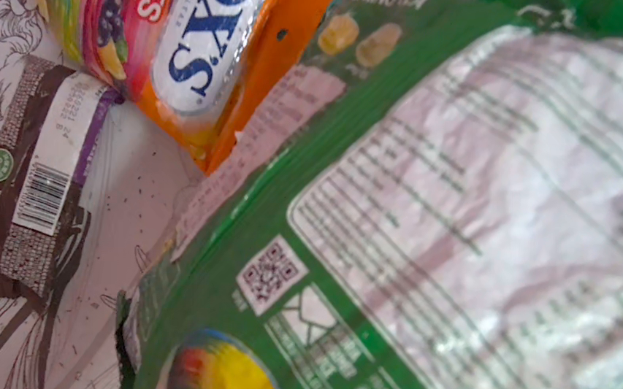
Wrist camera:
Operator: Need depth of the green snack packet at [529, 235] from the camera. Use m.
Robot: 0.077 m
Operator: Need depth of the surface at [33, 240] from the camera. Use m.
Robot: 0.235 m
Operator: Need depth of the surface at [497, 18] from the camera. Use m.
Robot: 0.104 m
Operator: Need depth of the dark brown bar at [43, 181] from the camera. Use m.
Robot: 0.238 m
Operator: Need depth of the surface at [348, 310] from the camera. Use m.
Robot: 0.078 m
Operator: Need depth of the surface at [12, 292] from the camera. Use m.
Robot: 0.243 m
